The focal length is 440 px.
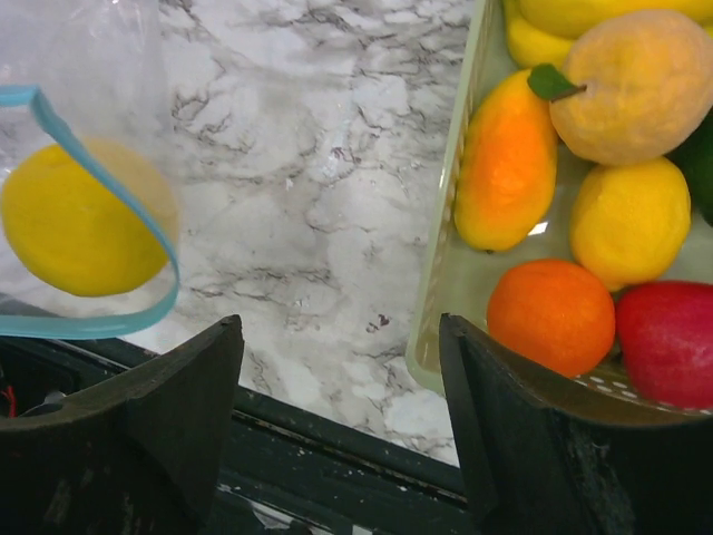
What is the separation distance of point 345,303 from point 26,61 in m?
0.370

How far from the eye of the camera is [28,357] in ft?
1.354

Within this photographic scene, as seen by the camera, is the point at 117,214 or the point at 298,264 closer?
the point at 117,214

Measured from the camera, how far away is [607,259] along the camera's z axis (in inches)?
10.15

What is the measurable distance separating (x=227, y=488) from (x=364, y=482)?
124 millimetres

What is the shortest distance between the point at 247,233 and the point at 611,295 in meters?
0.272

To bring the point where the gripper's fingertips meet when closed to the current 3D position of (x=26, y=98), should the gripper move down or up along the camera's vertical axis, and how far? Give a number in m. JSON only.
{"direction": "up", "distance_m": 0.076}

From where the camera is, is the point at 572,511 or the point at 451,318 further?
the point at 451,318

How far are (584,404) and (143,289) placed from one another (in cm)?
38.9

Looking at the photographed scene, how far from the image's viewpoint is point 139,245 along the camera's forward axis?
210 millimetres

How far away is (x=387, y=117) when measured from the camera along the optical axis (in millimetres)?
332

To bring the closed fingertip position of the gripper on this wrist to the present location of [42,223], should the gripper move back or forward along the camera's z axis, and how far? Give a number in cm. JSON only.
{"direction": "forward", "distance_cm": 4.5}

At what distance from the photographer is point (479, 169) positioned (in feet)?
0.899

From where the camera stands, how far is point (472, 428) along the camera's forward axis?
0.348 ft

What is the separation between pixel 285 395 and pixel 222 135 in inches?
8.76

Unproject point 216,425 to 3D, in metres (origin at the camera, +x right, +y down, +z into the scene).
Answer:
(-0.040, 0.043, 0.120)

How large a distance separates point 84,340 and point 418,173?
344 mm

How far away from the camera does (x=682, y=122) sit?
20.9 cm

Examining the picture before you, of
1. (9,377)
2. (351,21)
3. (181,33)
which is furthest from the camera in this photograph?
(9,377)

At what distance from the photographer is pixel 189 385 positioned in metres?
0.101

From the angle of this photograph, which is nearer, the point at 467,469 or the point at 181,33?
the point at 467,469

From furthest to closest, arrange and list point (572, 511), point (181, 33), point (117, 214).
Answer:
point (181, 33) > point (117, 214) > point (572, 511)

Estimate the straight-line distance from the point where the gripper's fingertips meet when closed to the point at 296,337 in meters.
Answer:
0.218

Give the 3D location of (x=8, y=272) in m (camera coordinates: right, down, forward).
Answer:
(-0.340, 0.002, 0.417)

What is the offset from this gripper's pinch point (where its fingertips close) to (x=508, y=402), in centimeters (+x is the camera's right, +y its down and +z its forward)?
(3.4, 0.5, -6.8)

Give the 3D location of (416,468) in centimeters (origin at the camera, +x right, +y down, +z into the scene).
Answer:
(4.5, 15.8, 34.7)

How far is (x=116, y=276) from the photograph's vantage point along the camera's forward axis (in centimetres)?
20.8
